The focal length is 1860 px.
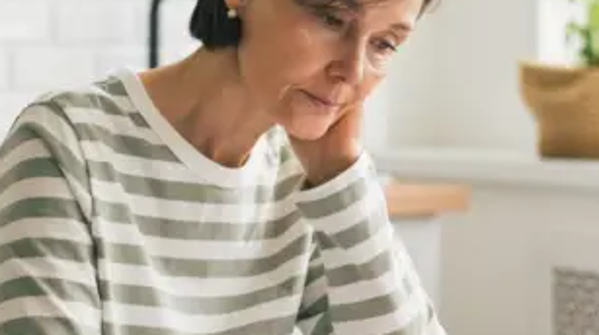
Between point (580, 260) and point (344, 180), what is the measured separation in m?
1.50

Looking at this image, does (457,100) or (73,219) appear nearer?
(73,219)

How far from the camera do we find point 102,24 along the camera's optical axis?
339cm

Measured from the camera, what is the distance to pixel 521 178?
327 centimetres

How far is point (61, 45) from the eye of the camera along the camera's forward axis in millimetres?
3344

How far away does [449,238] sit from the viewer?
11.4 ft

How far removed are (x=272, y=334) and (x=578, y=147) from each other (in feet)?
5.14

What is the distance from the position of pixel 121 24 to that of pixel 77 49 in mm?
105

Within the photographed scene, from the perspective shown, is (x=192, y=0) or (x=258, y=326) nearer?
(x=258, y=326)

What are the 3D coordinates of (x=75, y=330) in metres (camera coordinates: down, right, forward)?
(0.13, -0.18, 1.50)

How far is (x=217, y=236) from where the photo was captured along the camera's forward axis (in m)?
1.74

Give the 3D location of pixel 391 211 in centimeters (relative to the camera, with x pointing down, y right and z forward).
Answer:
(7, 15, 303)

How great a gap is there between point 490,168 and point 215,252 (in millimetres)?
1651

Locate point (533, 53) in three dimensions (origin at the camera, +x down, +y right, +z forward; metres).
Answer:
(-0.22, 0.44, 3.51)

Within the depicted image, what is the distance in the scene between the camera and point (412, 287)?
74.5 inches

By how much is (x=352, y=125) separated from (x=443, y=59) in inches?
77.3

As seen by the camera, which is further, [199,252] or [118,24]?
[118,24]

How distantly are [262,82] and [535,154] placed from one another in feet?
6.05

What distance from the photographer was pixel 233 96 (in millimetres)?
1731

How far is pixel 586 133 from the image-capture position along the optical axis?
3.22 metres

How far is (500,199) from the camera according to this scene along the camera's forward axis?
3370mm
